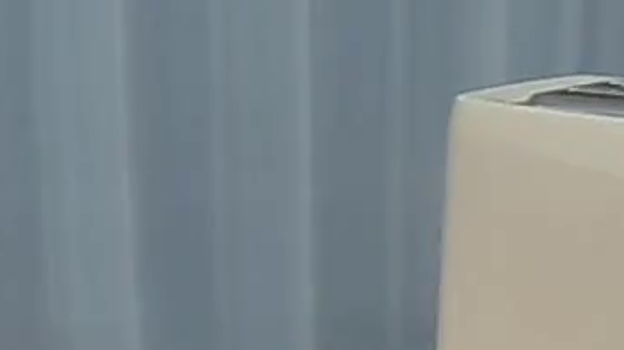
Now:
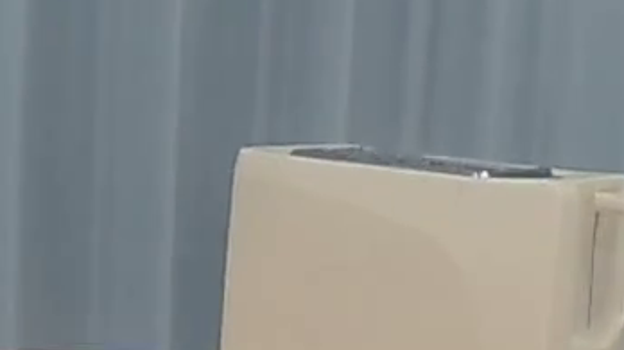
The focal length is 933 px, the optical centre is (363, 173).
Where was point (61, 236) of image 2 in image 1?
[182, 184]
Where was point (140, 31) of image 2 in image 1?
out of view
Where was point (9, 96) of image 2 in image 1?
[109, 27]
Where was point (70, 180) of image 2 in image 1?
[188, 119]
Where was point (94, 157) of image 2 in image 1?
[213, 90]
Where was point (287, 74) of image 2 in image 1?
out of view
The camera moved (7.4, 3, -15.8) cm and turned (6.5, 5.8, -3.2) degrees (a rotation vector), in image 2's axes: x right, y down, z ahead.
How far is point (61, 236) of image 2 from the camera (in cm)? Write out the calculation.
Match in image 1: (182, 184)
Lens distortion: too large to triangulate
Depth ≈ 109.0 cm
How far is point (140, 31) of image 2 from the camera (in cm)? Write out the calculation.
Match in image 1: out of view, so can't triangulate
Depth ≈ 108.4 cm
